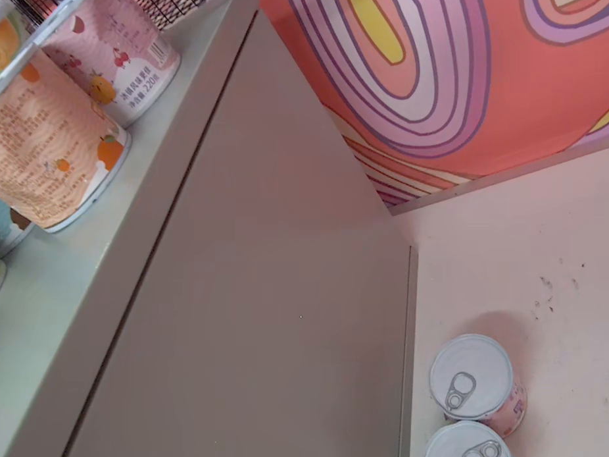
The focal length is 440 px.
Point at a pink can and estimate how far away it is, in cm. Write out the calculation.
Location: (478, 390)
Opposite edges: (467, 420), (495, 341)
Apparent span = √((495 − 467)² + (420 − 341)²) = 84 px
True span ≈ 7.0 cm
Depth = focal length × true span / apparent span = 440 × 7.0 / 84 = 36.7 cm
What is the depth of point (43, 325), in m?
0.196
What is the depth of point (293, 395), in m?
0.310
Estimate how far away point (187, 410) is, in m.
0.227
